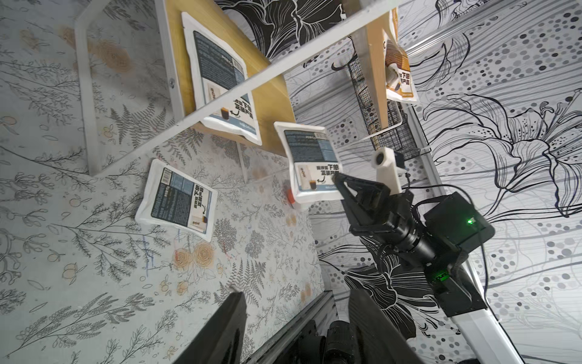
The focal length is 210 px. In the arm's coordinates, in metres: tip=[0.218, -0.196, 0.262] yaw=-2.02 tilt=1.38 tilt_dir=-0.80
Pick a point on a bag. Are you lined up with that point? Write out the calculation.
Bag: at (314, 163)
Spot straight below the gripper: (54, 334)
Error right in the picture ≈ 0.107 m
Error up in the picture ≈ 0.192 m
Picture right, in the arm's axes = (cos(yaw), sin(yaw)) = (cos(-2.02), sin(-2.02)) = (-0.434, -0.901)
Picture up, in the arm's axes = (-sin(yaw), cos(yaw)) = (0.901, -0.434)
Move = error right · picture right + error up · picture up = 0.107 · (-0.434, -0.901) + 0.192 · (0.901, -0.434) = (0.127, -0.180) m
Goal = tip + move = (0.218, -0.196) + (0.127, -0.180) = (0.345, -0.376) m
Length of the move = √(0.127² + (-0.180)²) = 0.220 m
Lined up (within 0.02 m)? 0.220 ≥ 0.02, so no
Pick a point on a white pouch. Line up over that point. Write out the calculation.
White pouch: at (178, 202)
Spot straight below the gripper: (54, 334)
Error right in the picture ≈ 0.052 m
Error up in the picture ≈ 0.165 m
Picture right, in the arm's axes = (cos(yaw), sin(yaw)) = (cos(-2.02), sin(-2.02)) = (-0.434, -0.901)
Picture up, in the arm's axes = (-sin(yaw), cos(yaw)) = (0.901, -0.434)
Move = error right · picture right + error up · picture up = 0.052 · (-0.434, -0.901) + 0.165 · (0.901, -0.434) = (0.126, -0.118) m
Goal = tip + move = (0.218, -0.196) + (0.126, -0.118) = (0.344, -0.314) m
Length of the move = √(0.126² + (-0.118)²) = 0.173 m
Lined up to begin with (within 0.02 m)? 0.173 ≥ 0.02, so no
